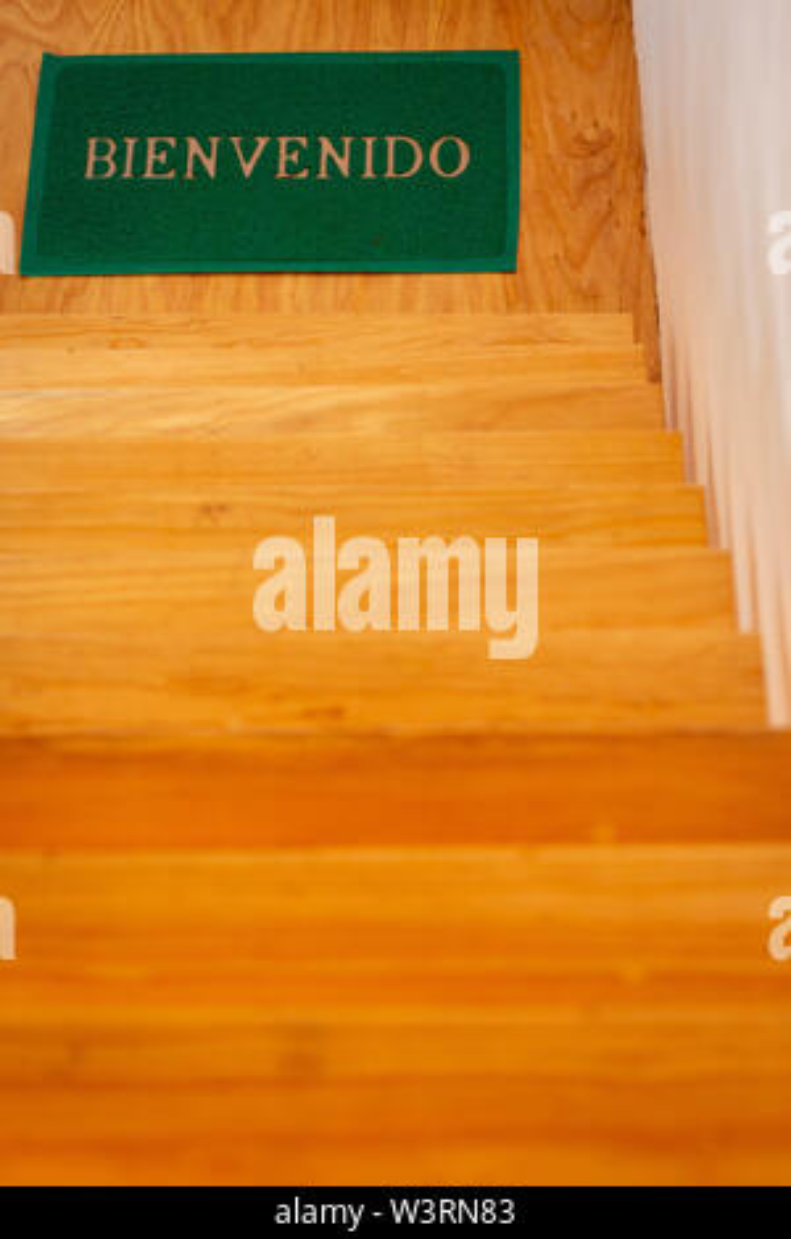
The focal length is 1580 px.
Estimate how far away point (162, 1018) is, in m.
1.037
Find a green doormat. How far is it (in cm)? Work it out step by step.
Pixel: (275, 164)
Opposite edges: (32, 170), (518, 159)
Size in pixels = √((518 - 32)² + (170 - 159)²) = 486 px
True size ≈ 69.0 cm
Depth = focal length · true size / size in pixels = 1580 · 69.0 / 486 = 224.3 cm
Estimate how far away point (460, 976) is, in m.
1.048
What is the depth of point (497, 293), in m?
2.198
